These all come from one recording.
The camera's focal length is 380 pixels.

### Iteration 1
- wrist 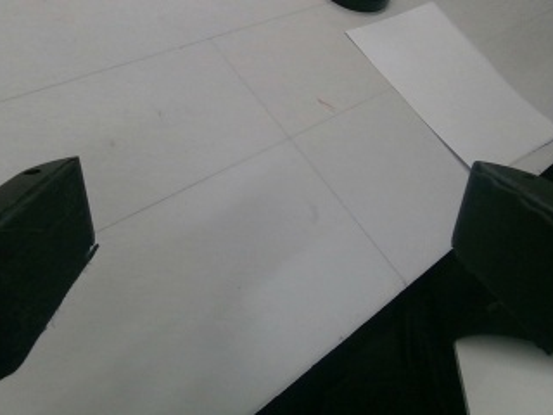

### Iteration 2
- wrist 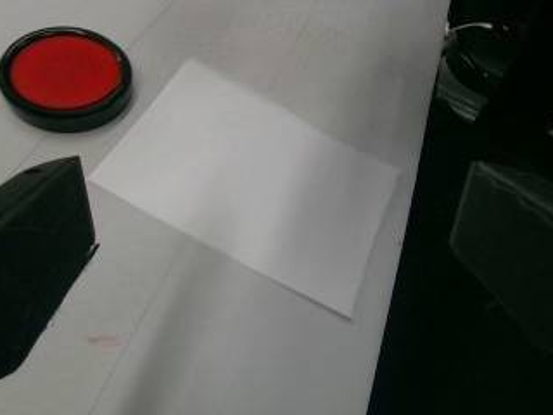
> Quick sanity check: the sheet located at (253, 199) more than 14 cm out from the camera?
Yep.
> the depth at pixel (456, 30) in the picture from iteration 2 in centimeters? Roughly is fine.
79
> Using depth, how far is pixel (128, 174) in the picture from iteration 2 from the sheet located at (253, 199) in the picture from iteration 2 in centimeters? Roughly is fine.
7
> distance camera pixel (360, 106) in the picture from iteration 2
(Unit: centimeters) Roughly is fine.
26
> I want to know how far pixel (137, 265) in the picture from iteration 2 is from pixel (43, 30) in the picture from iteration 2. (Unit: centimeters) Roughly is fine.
15
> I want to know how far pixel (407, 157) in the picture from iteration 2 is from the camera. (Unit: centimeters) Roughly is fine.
25
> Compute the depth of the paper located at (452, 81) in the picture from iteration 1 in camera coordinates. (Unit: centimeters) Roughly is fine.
30
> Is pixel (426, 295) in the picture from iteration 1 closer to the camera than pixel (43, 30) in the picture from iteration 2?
Nope.
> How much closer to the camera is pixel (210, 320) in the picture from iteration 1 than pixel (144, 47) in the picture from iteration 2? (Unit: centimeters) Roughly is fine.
7
